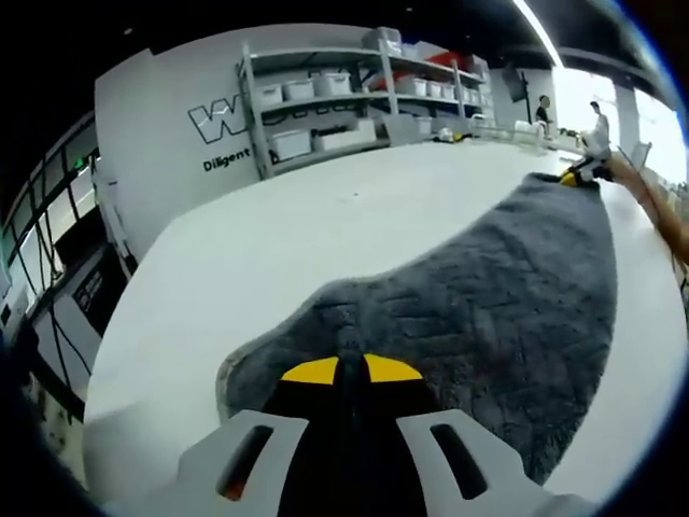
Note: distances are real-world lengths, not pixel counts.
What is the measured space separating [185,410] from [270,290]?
13.3 centimetres

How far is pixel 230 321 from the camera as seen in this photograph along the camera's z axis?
0.568ft

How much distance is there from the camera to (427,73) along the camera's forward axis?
2.677m

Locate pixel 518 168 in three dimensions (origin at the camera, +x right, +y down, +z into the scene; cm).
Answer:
(47.2, -24.8, 47.5)

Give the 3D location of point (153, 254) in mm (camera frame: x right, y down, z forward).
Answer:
(-461, -6, 391)

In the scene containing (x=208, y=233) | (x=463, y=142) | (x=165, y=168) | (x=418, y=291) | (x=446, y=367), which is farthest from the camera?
(x=165, y=168)

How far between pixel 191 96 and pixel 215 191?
3.815 ft

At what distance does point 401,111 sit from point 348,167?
3.094 m

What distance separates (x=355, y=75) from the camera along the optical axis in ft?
7.752

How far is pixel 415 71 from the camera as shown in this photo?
8.484 ft

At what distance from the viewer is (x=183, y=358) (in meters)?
0.139

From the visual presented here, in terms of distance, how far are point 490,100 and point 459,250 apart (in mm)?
5370

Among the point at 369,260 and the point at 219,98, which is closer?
the point at 369,260

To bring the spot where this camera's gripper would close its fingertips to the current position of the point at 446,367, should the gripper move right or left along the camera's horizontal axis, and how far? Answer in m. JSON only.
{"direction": "right", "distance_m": 0.057}

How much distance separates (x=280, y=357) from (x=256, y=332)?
43 millimetres

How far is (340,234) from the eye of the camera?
0.909ft

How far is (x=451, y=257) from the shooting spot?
18.1 cm

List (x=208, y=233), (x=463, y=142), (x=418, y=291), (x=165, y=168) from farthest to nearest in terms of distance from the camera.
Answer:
(x=165, y=168)
(x=463, y=142)
(x=208, y=233)
(x=418, y=291)

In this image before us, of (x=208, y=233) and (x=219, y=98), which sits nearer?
(x=208, y=233)

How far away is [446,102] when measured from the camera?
299.4 centimetres

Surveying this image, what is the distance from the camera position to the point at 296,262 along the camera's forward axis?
0.240 metres

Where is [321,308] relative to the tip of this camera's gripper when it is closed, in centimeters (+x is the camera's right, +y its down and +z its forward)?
(-1.8, -1.4, 3.7)

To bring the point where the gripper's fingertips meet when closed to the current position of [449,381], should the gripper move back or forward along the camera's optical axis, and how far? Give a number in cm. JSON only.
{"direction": "back", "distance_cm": 2.2}

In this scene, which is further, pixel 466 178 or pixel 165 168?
pixel 165 168

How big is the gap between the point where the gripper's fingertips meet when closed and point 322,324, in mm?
29

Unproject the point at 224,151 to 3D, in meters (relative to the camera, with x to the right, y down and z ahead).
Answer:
(-1.331, -1.130, 1.989)

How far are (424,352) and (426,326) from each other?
0.019m
